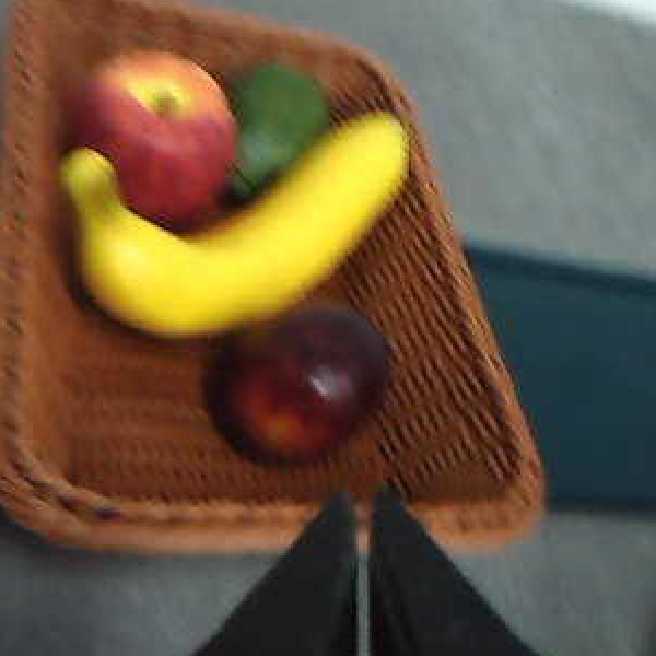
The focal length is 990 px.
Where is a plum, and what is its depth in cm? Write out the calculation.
Location: (296, 381)
Opposite edges: (215, 419), (388, 352)
Size in the image = √((388 − 215)² + (419 − 352)²) = 186 px
Actual size ≈ 6.9 cm
Depth = focal length × actual size ÷ size in the image = 990 × 6.9 ÷ 186 = 36.7 cm
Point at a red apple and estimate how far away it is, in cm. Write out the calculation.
Location: (151, 108)
Opposite edges: (107, 62), (218, 200)
Size in the image = √((218 − 107)² + (200 − 62)²) = 177 px
Actual size ≈ 7.1 cm
Depth = focal length × actual size ÷ size in the image = 990 × 7.1 ÷ 177 = 39.7 cm
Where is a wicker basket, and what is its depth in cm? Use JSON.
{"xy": [101, 455], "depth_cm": 35.8}
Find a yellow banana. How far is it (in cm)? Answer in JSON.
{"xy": [169, 283], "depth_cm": 36.0}
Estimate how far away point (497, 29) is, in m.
0.75
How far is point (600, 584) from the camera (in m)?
0.42
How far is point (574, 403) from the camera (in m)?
0.49
